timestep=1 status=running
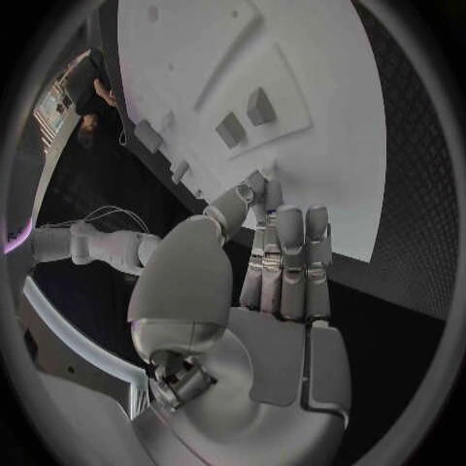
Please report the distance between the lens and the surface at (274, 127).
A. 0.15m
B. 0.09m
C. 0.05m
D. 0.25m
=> B.
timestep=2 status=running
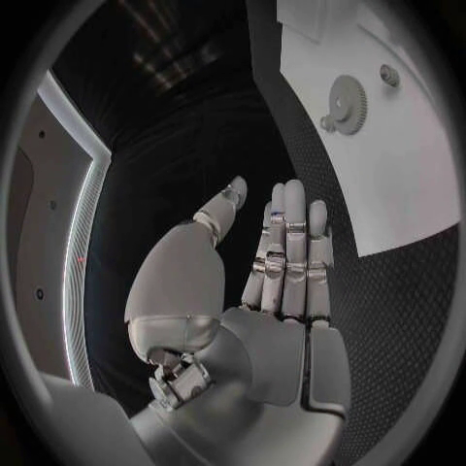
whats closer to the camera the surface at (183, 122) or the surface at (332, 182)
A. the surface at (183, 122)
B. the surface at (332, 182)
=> B.
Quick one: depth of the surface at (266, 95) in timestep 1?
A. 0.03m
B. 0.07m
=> B.
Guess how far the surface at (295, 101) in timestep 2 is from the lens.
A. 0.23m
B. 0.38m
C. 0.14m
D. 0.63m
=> A.
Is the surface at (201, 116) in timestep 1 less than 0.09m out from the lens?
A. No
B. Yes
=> A.
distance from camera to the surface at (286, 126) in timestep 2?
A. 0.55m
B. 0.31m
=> B.
